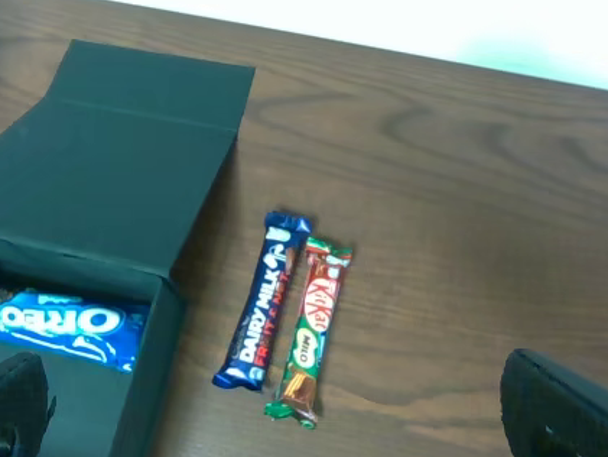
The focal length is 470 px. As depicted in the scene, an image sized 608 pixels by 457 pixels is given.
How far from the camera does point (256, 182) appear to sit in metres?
0.426

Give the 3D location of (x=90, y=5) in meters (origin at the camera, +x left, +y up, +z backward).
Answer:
(0.238, 0.248, -0.495)

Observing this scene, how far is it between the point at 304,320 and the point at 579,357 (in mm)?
219

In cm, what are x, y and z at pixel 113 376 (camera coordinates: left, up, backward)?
(14.9, -11.6, -35.8)

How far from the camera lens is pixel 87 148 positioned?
1.290 ft

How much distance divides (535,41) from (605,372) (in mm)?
300

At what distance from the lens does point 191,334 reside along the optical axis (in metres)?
0.376

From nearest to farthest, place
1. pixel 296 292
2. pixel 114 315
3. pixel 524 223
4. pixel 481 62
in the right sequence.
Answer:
pixel 114 315 → pixel 296 292 → pixel 524 223 → pixel 481 62

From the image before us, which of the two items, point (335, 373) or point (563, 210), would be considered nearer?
point (335, 373)

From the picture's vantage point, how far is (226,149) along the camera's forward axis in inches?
16.68

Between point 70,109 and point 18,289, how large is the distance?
185 mm

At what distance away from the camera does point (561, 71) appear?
0.483 metres

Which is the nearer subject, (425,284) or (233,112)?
(425,284)

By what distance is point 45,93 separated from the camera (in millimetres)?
449

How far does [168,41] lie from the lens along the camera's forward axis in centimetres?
48.1

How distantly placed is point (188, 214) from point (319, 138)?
0.160 m

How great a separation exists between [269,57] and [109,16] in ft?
0.610

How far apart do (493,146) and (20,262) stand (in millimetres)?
422

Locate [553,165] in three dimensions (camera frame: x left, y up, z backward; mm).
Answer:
(-229, 58, -447)

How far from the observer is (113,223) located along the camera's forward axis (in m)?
0.334

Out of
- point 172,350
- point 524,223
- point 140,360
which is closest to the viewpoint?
point 140,360

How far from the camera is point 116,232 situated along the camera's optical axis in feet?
1.079

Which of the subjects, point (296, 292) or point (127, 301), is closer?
point (127, 301)
